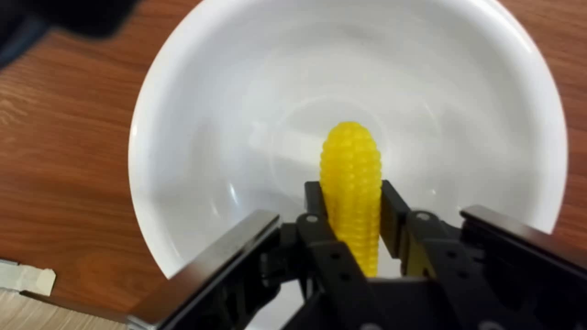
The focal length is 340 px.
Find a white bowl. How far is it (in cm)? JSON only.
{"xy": [257, 92], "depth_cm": 22.0}
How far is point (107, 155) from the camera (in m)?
0.244
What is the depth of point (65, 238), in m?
0.264
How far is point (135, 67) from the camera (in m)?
0.227
